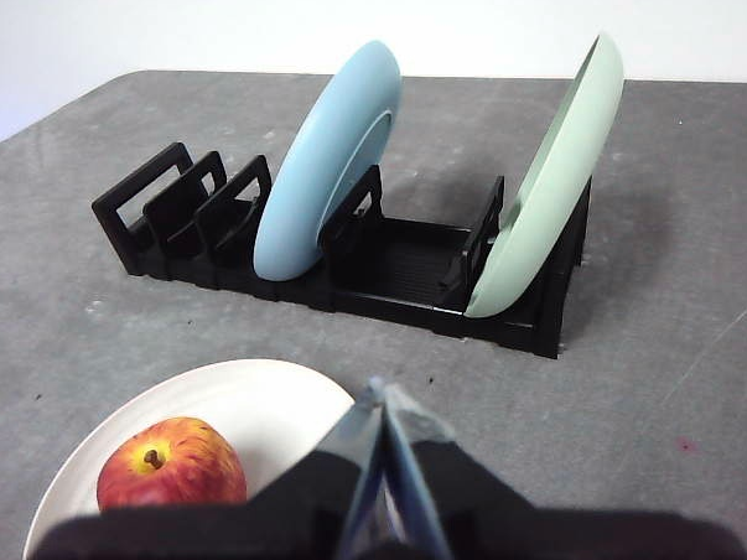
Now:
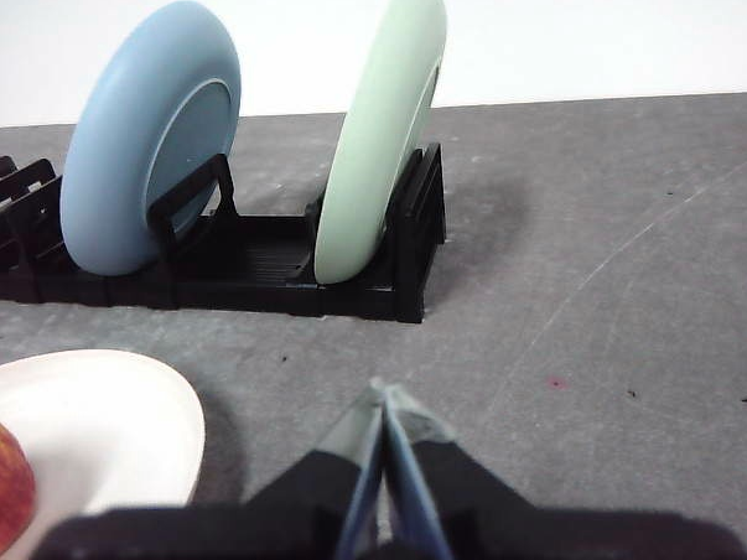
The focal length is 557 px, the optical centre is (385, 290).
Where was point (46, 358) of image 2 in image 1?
[240, 363]
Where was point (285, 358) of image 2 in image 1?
[431, 380]
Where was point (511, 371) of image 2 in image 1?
[642, 426]
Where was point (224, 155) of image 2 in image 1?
[377, 165]
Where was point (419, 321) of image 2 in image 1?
[555, 357]
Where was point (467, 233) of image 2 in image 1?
[605, 255]
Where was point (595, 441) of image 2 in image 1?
[717, 514]
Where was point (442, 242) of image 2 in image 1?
[579, 264]
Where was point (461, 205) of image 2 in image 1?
[599, 218]
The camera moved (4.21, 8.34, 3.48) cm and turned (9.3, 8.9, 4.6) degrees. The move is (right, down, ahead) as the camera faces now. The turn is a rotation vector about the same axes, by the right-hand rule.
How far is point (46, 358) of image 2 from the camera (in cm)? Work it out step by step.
Match in image 1: (240, 363)
Lens distortion: small
Without the rotation = (240, 363) rotated by (-9.3, -8.9, -4.6) degrees = (146, 481)
Shift in y = 481 − 358 = 123 px
Pixels from centre = 481 − 290 = 191 px
Depth = (focal length × move down − pixels from centre × move ahead) / shift = (557 × 8.34 − 191 × 3.48) / 123 = (4645.38 − 664.68) / 123 = 3980.7 / 123 = 32.4 cm
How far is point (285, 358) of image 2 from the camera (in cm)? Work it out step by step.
Match in image 1: (431, 380)
Lens distortion: small
Without the rotation = (431, 380) rotated by (-9.3, -8.9, -4.6) degrees = (355, 475)
Shift in y = 475 − 358 = 117 px
Pixels from centre = 475 − 290 = 185 px
Depth = (focal length × move down − pixels from centre × move ahead) / shift = (557 × 8.34 − 185 × 3.48) / 117 = (4645.38 − 643.8) / 117 = 4001.58 / 117 = 34.2 cm
